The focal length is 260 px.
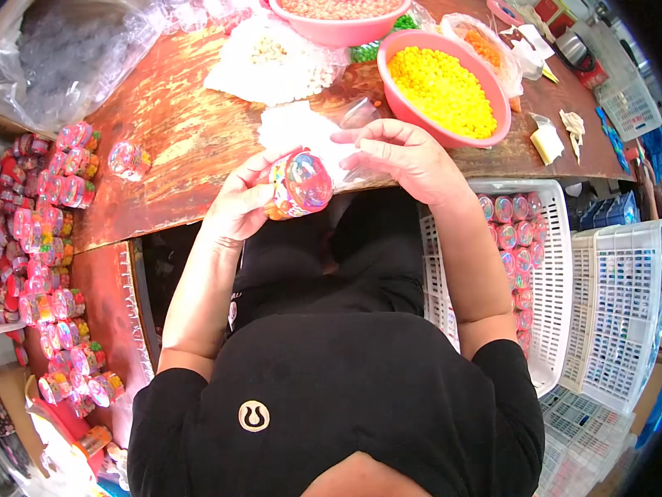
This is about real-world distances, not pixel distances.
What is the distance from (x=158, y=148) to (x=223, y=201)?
0.941ft

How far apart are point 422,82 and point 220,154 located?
39.7cm

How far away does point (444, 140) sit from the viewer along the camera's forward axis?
0.334 m

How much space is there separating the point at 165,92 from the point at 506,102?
694 millimetres

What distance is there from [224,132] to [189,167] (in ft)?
0.289

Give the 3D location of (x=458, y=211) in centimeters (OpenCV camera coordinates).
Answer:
(14.2, -4.1, 25.5)

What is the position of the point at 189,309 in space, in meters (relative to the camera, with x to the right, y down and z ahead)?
(-0.184, 0.081, 0.292)

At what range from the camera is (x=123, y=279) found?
0.366 metres

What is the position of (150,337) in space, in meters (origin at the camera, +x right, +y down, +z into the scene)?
(-0.359, 0.180, 0.393)

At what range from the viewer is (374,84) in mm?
415

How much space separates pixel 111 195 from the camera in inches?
14.65

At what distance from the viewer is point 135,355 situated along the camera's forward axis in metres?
0.363

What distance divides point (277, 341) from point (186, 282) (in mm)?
150

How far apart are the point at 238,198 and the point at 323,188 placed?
9.2 centimetres

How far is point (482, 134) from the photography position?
0.342m

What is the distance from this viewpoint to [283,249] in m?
0.559

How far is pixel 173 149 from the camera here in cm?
38.9

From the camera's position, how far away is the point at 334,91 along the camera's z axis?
1.348 ft
